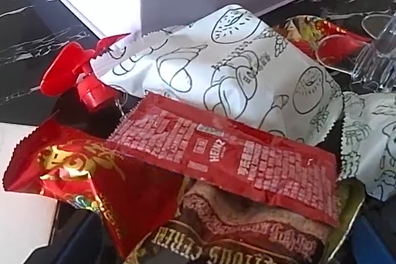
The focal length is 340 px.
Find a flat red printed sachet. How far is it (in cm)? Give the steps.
Pixel: (228, 153)
Edges: (124, 119), (335, 192)
Apparent size = √((335 - 124)² + (192 - 119)²) = 223 px
Actual size ≈ 7.4 cm
Depth = focal length · actual size / apparent size = 340 · 7.4 / 223 = 11.3 cm
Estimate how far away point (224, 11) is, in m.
0.16
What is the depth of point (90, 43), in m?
0.20
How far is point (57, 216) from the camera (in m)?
0.12
